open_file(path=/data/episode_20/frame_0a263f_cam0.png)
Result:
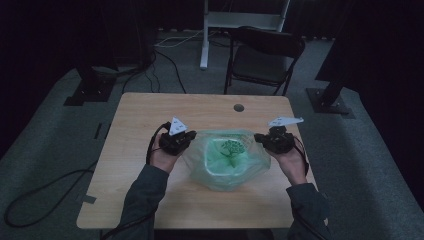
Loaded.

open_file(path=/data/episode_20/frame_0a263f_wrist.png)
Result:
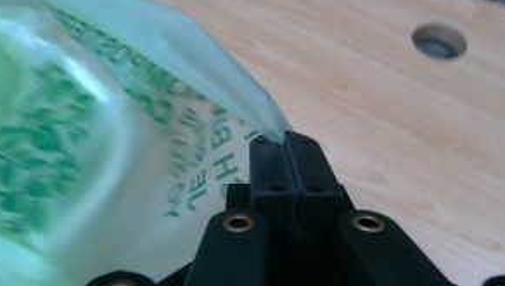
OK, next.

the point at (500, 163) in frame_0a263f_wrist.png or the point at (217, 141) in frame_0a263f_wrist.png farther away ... the point at (500, 163) in frame_0a263f_wrist.png
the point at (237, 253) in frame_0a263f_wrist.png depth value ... 6.4 centimeters
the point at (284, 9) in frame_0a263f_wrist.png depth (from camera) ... 39.4 centimeters
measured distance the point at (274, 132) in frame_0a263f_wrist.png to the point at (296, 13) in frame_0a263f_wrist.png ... 29.9 centimeters
